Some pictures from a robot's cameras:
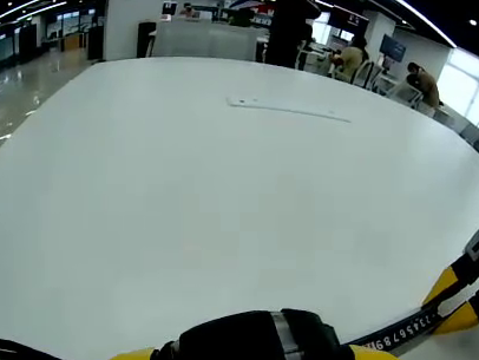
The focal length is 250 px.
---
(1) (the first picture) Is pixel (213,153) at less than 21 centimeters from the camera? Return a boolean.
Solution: false
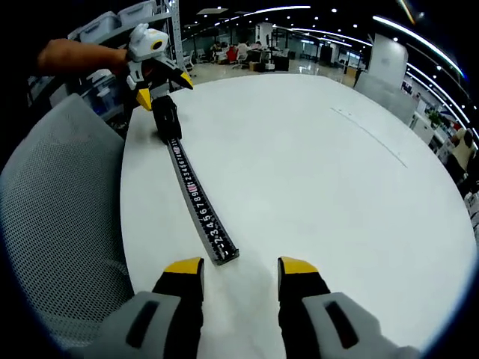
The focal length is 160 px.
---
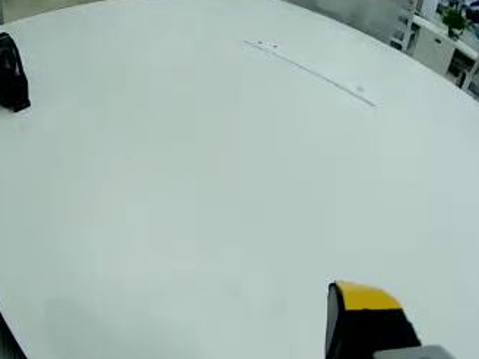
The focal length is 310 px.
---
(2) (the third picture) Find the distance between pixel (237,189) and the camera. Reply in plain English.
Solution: The camera sees pixel (237,189) at a depth of 29.9 centimeters.
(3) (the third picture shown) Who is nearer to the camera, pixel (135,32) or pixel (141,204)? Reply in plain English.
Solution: Between pixel (135,32) and pixel (141,204), the one more in the foreground is pixel (141,204).
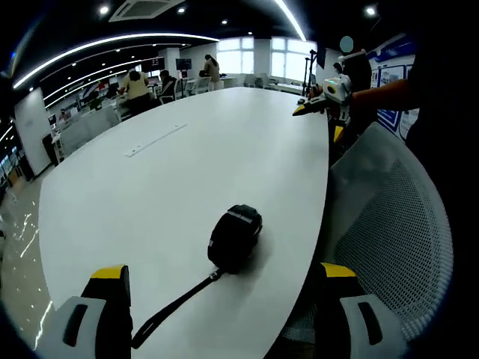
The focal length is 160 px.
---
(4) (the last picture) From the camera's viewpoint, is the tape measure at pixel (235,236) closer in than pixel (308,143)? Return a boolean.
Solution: true
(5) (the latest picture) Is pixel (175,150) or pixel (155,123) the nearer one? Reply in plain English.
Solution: For pixel (175,150) versus pixel (155,123), closer to the camera is pixel (175,150).
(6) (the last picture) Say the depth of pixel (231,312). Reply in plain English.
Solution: The distance between the lens and pixel (231,312) is 16.8 centimeters.
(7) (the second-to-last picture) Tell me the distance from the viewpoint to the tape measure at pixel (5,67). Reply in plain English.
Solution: Along the camera's viewing axis, the tape measure at pixel (5,67) is 27.5 centimeters out.
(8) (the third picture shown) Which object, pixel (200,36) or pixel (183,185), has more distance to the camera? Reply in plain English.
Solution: Of pixel (200,36) and pixel (183,185), the one farther from the camera is pixel (200,36).
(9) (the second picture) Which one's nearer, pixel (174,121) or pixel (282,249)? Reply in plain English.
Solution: Comparing pixel (174,121) with pixel (282,249), the nearer to the camera is pixel (282,249).
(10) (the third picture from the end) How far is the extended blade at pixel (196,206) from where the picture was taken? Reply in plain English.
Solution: From the lens, the extended blade at pixel (196,206) is about 18.2 centimeters away.
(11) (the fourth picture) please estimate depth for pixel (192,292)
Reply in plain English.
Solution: Along the camera's viewing axis, pixel (192,292) is 18.6 centimeters out.
